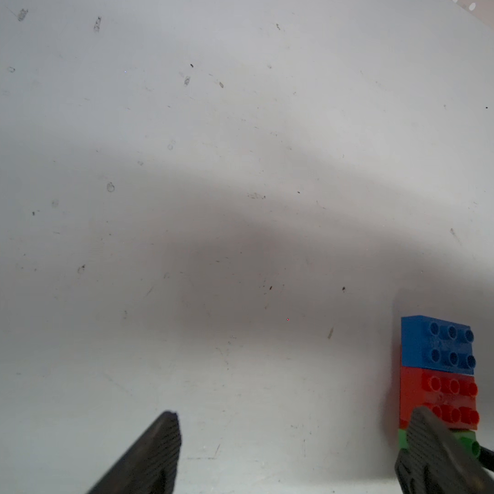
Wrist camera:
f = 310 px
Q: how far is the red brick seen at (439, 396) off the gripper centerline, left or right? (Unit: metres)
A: right by 0.097
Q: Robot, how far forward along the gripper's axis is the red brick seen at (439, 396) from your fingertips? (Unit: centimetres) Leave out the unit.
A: 7.5
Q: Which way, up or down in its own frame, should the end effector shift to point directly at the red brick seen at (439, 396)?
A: down
